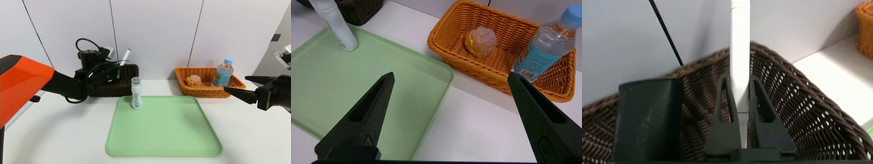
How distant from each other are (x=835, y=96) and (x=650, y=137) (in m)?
0.30

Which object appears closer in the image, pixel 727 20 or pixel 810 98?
pixel 810 98

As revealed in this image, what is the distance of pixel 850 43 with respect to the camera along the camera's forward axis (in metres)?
0.35

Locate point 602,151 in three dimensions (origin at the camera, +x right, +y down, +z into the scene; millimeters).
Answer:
(-166, 91, 193)

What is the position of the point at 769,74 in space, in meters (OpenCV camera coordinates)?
(0.059, -0.012, 0.201)

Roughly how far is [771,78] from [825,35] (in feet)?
0.68

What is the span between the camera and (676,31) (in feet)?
0.54

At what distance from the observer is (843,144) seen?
132 millimetres

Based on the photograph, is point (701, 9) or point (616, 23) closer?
point (616, 23)

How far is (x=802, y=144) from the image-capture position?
18.0 centimetres

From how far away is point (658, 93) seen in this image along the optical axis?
0.489 ft

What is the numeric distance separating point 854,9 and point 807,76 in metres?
0.16

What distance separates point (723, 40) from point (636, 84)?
0.392 feet

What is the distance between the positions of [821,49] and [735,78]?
0.987 feet

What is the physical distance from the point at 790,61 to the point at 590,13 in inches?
12.60

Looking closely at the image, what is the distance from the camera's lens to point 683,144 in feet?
0.73

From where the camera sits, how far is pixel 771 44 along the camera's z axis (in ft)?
0.83

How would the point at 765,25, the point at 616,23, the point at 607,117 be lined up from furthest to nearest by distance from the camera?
1. the point at 765,25
2. the point at 607,117
3. the point at 616,23

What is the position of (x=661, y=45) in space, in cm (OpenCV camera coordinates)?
(-7.5, -4.3, 16.7)

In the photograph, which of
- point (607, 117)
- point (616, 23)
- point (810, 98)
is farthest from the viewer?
point (607, 117)

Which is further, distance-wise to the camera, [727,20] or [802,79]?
[727,20]

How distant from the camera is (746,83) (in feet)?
0.48

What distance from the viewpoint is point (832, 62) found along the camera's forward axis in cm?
31.5
